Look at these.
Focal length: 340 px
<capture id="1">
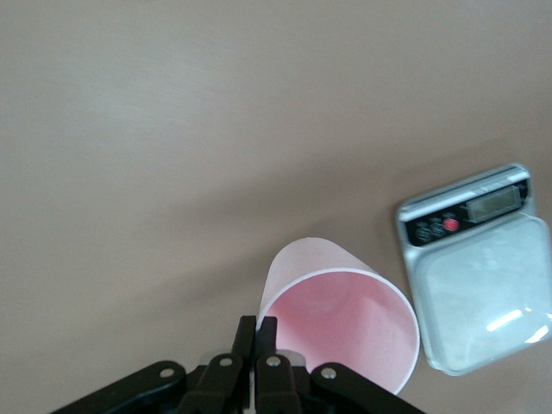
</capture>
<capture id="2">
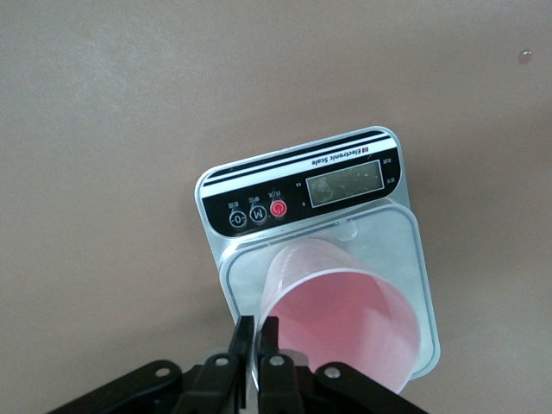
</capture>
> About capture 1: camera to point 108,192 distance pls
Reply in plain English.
29.0 centimeters or so.
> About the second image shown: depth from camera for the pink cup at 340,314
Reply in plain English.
It's roughly 22.3 centimeters from the lens.
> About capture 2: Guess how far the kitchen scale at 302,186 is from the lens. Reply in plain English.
23.3 centimeters from the camera.
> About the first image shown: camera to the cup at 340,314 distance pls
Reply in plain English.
22.0 centimeters from the camera.
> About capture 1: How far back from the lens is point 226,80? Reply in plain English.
Point 226,80 sits about 28.7 centimeters away.
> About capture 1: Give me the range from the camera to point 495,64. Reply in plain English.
That's 32.3 centimeters.
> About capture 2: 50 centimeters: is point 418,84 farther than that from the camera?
nope
